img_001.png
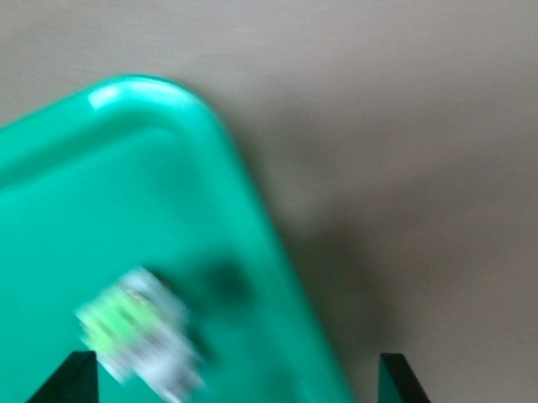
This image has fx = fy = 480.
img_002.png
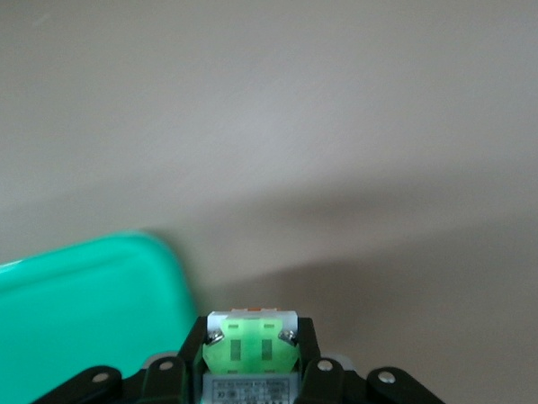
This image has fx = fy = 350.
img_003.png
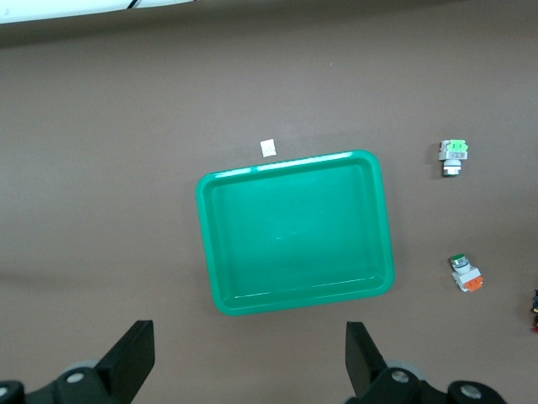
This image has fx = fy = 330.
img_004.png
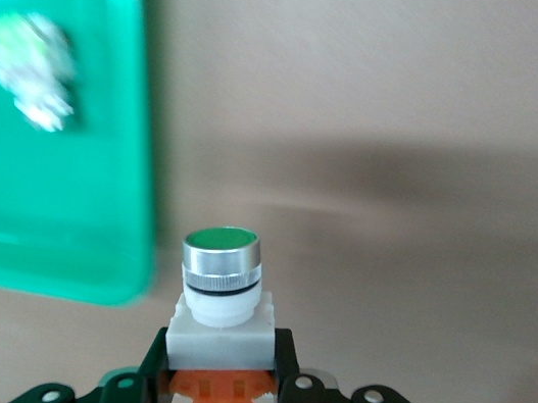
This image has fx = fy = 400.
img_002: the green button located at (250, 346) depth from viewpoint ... 0.129 m
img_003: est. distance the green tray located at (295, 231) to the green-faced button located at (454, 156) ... 0.315 m
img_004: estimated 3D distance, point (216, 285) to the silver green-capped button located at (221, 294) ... 0.004 m
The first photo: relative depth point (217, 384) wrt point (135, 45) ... 0.052 m
